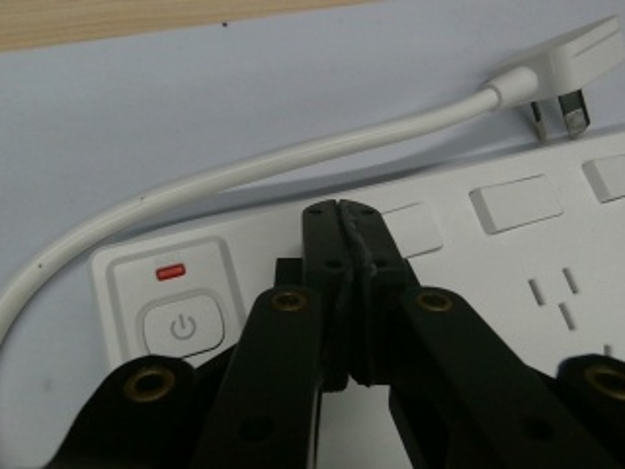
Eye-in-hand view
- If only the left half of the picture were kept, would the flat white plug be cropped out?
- yes
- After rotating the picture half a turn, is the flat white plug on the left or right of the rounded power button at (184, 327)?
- left
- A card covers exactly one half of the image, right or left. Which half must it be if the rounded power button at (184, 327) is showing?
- right
